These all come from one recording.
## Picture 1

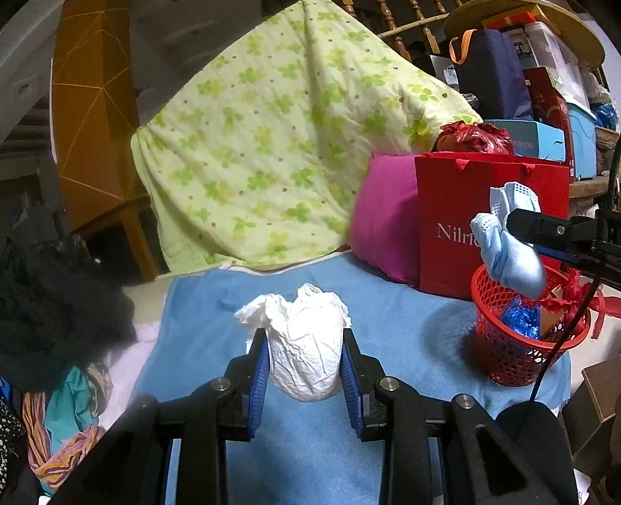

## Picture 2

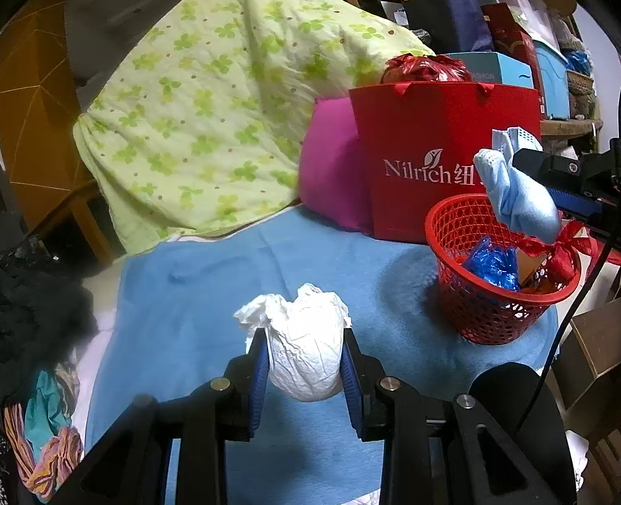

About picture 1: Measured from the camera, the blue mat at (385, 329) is 50 cm away.
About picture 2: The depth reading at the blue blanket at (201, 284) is 62 cm.
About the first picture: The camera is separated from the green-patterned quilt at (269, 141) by 109 cm.
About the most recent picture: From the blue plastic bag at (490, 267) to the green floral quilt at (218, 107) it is 111 cm.
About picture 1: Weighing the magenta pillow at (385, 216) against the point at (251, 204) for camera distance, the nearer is the magenta pillow at (385, 216).
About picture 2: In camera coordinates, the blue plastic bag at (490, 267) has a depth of 23 cm.
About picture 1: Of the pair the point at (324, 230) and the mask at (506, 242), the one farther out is the point at (324, 230).
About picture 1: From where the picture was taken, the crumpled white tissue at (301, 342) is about 11 cm away.
